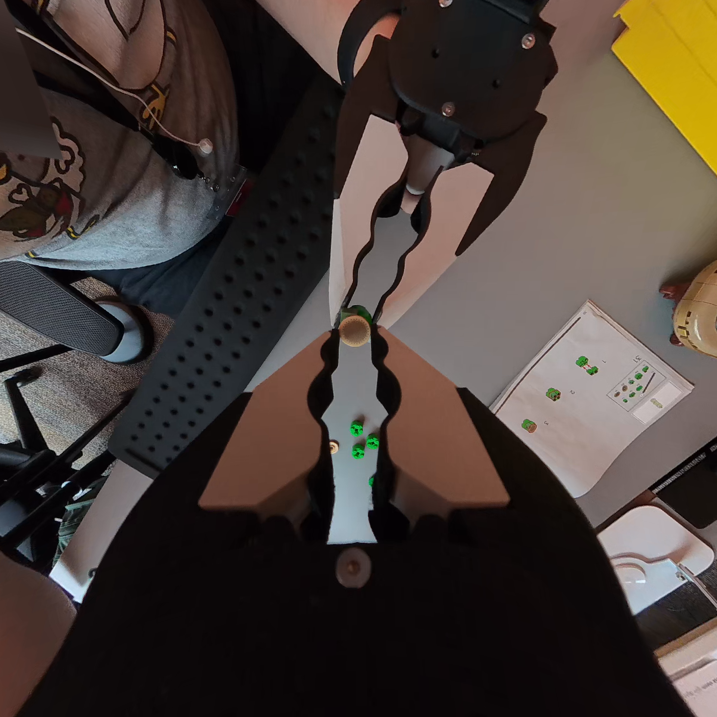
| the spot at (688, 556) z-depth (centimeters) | 42.6 |
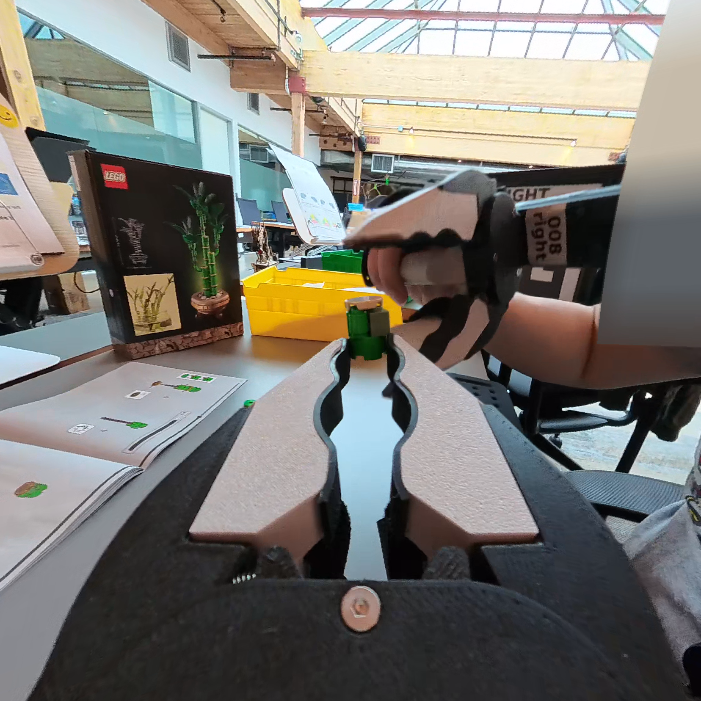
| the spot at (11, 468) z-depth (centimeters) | 28.6 |
